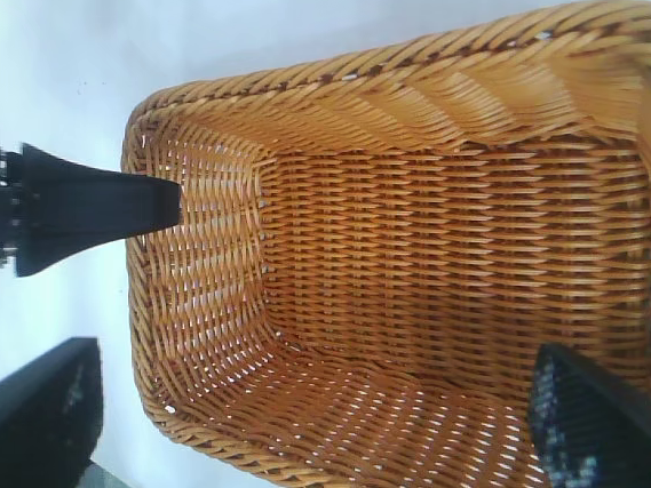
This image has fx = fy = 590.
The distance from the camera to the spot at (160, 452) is 47.5 centimeters.
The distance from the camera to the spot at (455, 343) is 29.4 centimeters.
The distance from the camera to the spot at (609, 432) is 9.4 centimeters.
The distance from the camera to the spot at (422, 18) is 28.5 centimeters.
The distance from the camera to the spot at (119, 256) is 48.3 centimeters.
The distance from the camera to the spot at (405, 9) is 29.0 centimeters.
